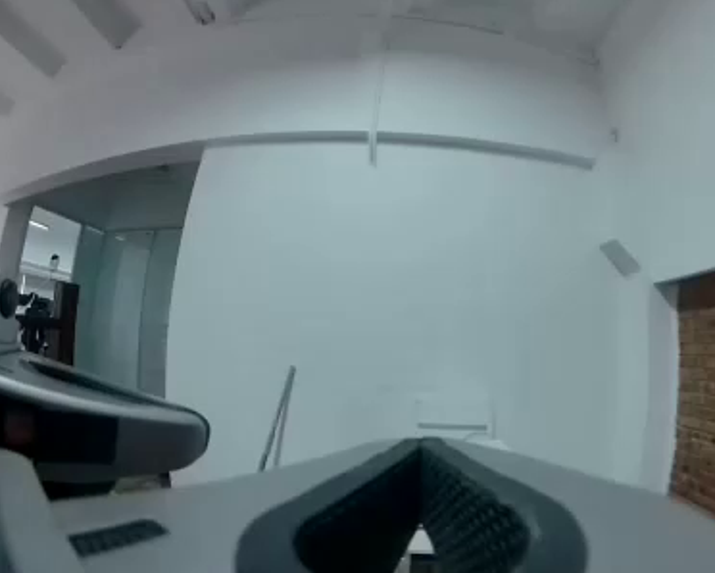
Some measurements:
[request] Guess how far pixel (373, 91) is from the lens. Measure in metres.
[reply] Approximately 1.40 m.
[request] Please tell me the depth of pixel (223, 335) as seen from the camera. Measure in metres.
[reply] Approximately 1.37 m.
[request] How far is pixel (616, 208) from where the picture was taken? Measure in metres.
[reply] Approximately 1.10 m.
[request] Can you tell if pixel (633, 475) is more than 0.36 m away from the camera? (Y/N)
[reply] Y.
